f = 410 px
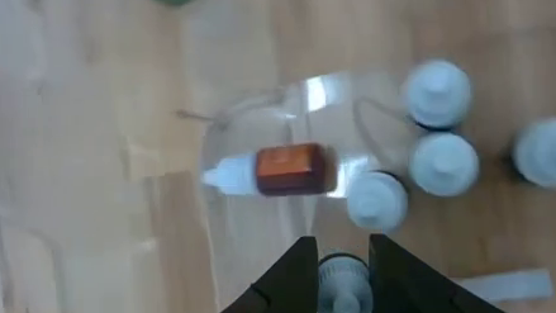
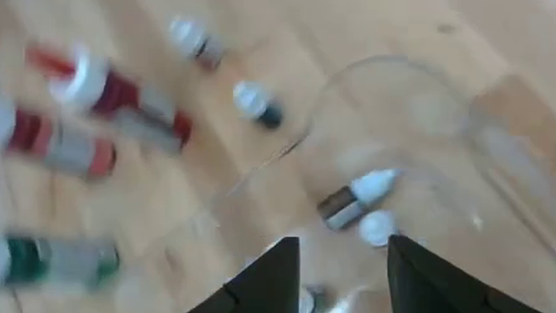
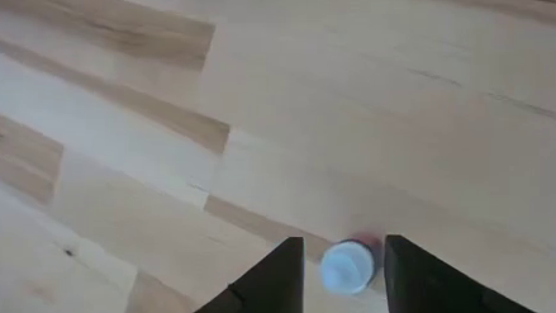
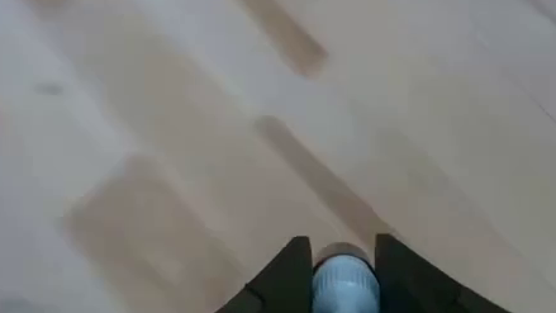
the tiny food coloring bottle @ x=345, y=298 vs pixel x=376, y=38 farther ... Pixel x=376, y=38
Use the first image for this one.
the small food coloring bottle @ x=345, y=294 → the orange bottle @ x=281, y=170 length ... 0.070 metres
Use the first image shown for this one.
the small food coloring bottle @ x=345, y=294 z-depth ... 0.091 metres
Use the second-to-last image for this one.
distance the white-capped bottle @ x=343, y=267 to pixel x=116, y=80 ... 0.167 metres
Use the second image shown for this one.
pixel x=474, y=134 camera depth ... 0.240 metres
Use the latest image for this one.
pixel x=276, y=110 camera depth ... 0.175 metres
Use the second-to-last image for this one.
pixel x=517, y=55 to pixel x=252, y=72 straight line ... 0.116 metres
